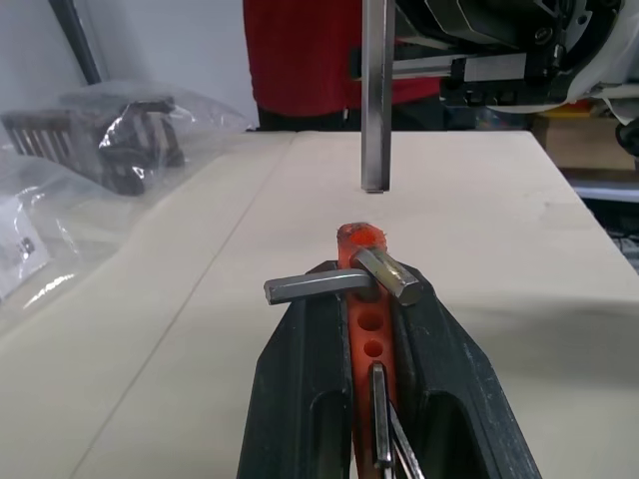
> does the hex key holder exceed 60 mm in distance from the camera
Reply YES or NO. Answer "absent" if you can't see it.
YES
